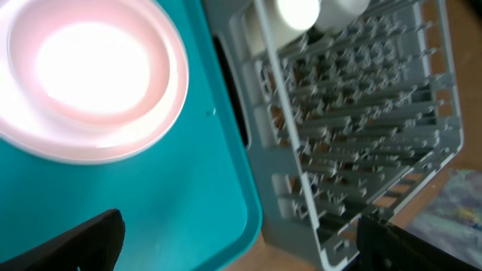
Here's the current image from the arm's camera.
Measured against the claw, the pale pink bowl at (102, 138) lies left.
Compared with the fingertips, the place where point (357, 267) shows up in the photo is lower.
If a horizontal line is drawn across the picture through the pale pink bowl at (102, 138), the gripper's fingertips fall below it.
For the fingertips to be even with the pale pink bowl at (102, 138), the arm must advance 15.1 cm.
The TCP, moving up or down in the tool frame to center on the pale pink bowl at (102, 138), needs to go 4.0 cm down.
